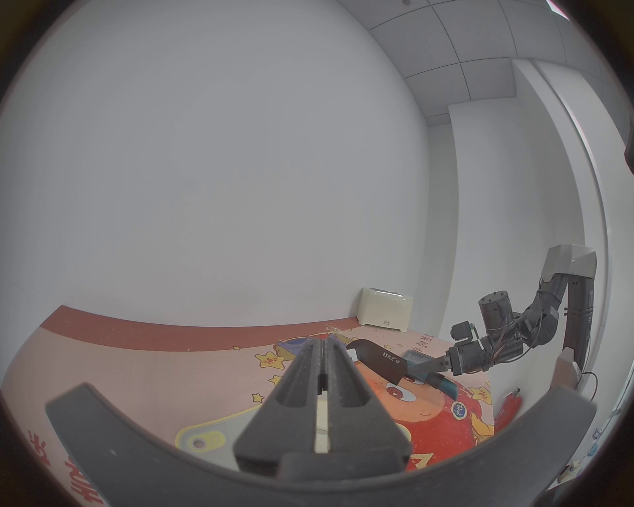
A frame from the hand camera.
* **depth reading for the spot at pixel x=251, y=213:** 43.5cm
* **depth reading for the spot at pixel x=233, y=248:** 41.4cm
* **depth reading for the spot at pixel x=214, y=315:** 39.2cm
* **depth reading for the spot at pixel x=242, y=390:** 21.7cm
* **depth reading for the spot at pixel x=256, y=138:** 41.1cm
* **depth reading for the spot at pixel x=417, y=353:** 43.4cm
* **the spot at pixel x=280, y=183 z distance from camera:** 47.8cm
